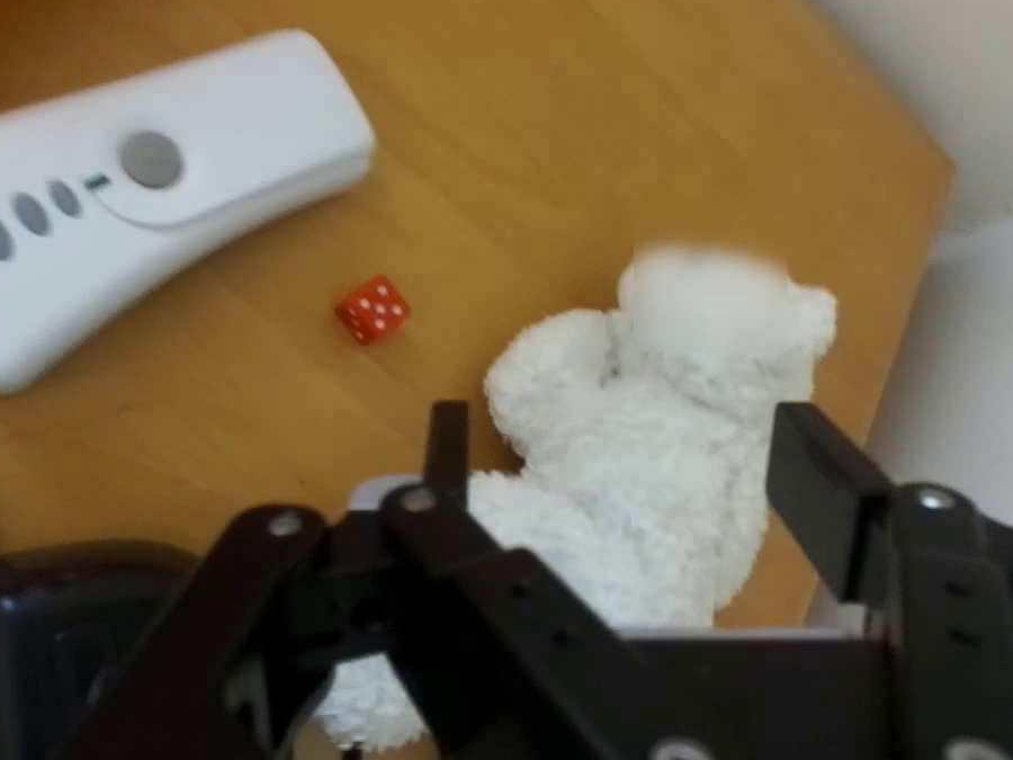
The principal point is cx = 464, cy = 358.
Input: in camera coordinates (x forward, y left, z up), what is the position of the white remote? use millimetres.
Output: (202, 87, 39)
Input: Provide the 3D position vector of the red die in the camera's frame, axes x forward, y left, z up, in millimetres.
Output: (252, 29, 15)
Input: Where would the white toy bear be in the camera's coordinate system (x forward, y left, z up)? Give x, y, z in millimetres.
Output: (241, -57, -32)
